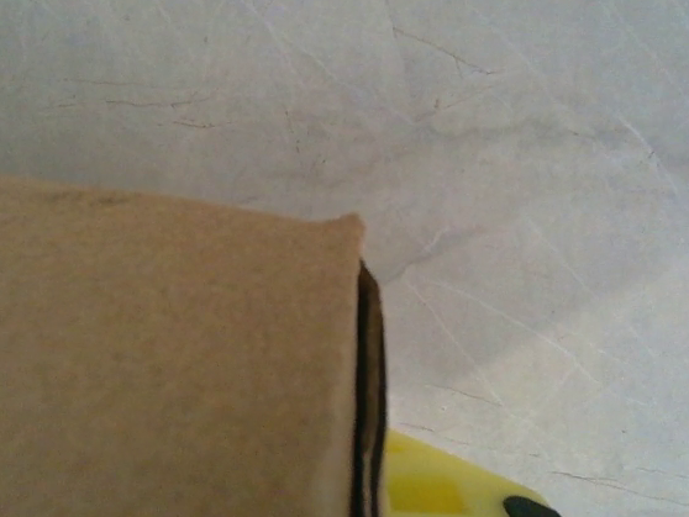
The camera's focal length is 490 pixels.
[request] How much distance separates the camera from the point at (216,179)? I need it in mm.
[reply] I'd say 137 millimeters.
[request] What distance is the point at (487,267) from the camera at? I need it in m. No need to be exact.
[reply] The camera is 0.14 meters from the point at (487,267).
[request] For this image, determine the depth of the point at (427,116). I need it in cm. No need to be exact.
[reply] It's 13 centimeters away.
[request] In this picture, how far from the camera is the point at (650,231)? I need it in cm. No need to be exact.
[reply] That's 14 centimeters.
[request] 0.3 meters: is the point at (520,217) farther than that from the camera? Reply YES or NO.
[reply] NO
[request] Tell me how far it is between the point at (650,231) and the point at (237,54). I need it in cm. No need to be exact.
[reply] The distance is about 12 centimeters.
